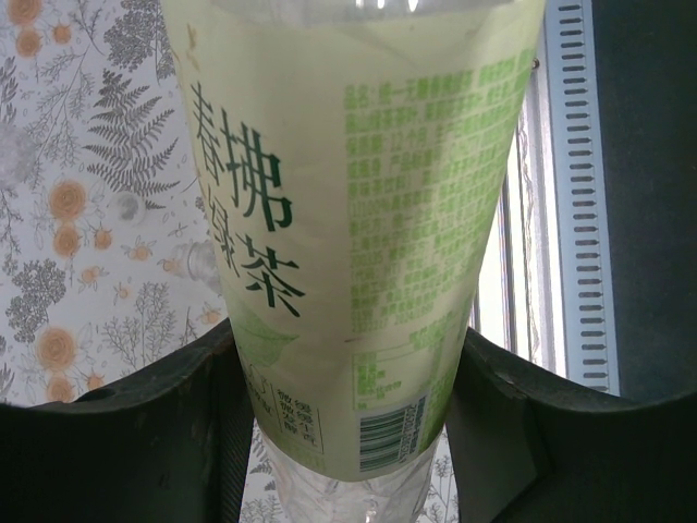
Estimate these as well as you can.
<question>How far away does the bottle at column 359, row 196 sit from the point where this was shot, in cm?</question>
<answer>5.6 centimeters</answer>
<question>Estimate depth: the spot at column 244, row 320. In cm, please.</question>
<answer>8.1 centimeters</answer>
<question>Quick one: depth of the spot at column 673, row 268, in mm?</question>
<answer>351 millimeters</answer>
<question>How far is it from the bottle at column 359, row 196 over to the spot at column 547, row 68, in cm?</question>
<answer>40.2 centimeters</answer>
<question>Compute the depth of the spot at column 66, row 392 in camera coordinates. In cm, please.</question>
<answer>40.9 centimeters</answer>
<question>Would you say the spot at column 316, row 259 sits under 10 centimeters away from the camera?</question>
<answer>yep</answer>
